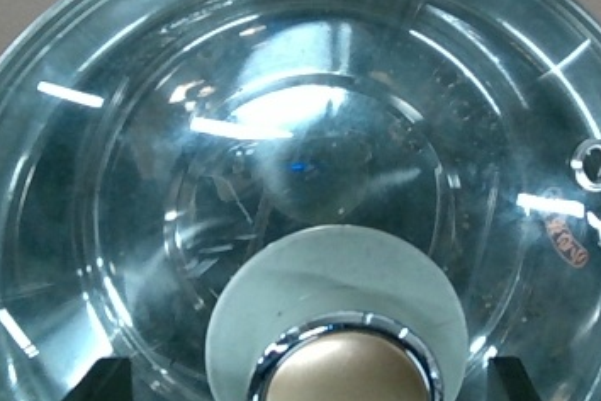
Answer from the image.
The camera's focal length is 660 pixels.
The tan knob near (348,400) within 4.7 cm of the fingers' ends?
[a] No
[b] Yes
b

